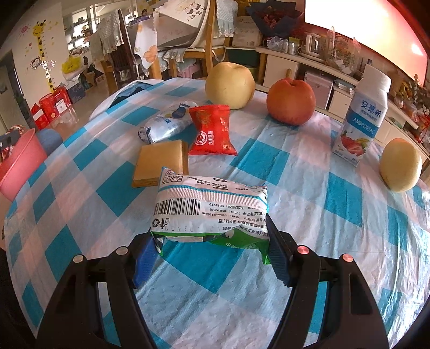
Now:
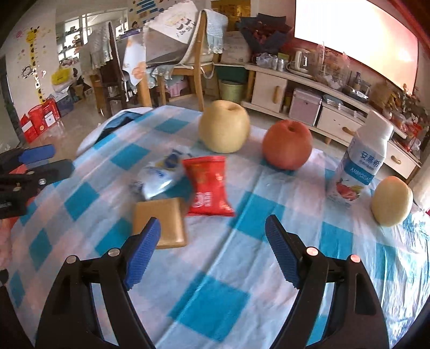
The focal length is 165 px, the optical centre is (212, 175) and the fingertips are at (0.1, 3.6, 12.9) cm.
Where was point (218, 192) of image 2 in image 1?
[221, 134]
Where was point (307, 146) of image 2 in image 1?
[309, 101]
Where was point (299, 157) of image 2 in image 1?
[302, 111]
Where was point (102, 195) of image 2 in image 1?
[111, 146]
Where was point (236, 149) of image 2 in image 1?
[241, 105]
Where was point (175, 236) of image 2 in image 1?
[177, 169]
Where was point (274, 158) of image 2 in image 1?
[277, 112]
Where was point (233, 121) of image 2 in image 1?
[237, 77]
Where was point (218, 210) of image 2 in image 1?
[220, 148]
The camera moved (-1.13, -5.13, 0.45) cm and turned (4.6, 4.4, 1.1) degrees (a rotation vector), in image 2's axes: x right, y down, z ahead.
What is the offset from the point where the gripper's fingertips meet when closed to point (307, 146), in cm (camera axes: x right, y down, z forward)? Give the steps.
Same point in image 1: (309, 101)
Lens distortion: too large to triangulate
Depth: about 19.4 cm
Right of the camera: about 12.8 cm
Down from the camera: about -3.9 cm
Offset = (right, down, depth) - fingertips = (12.8, -3.9, 19.4) - (0.1, 3.6, 12.9) = (12.7, -7.5, 6.5) cm
Between the fingers? no
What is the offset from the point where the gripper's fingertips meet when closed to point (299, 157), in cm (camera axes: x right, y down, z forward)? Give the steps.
Same point in image 1: (302, 111)
Lens distortion: too large to triangulate
Depth: about 20.0 cm
Right of the camera: about 11.7 cm
Down from the camera: about -2.4 cm
Offset = (right, down, depth) - fingertips = (11.7, -2.4, 20.0) - (0.1, 3.6, 12.9) = (11.6, -6.0, 7.1) cm
Between the fingers? no
